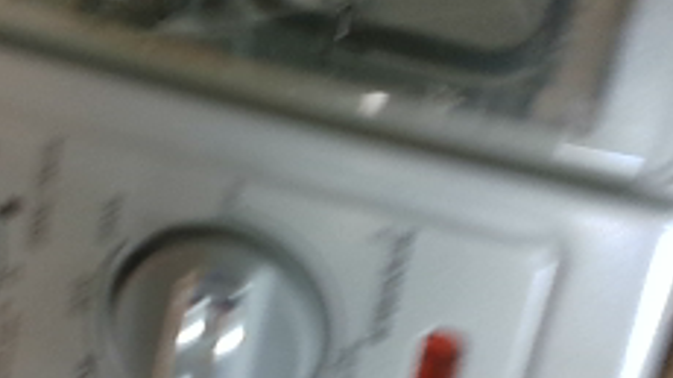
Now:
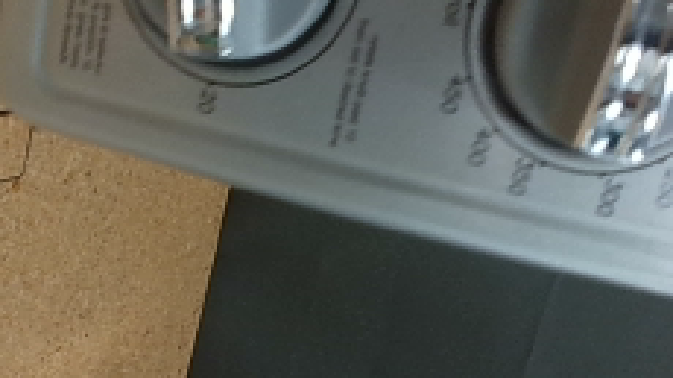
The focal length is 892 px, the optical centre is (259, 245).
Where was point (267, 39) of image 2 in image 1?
out of view
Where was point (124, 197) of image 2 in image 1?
out of view
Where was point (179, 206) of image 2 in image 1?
hidden
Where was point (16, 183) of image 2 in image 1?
out of view
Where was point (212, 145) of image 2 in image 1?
out of view
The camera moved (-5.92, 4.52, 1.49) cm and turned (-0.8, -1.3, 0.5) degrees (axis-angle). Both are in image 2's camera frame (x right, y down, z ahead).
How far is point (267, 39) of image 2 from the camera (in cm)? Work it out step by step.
Same point in image 1: out of view, so can't triangulate
Depth by eye ≈ 14.7 cm
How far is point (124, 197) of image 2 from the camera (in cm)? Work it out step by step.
Same point in image 1: out of view, so can't triangulate
Depth by eye ≈ 40.7 cm
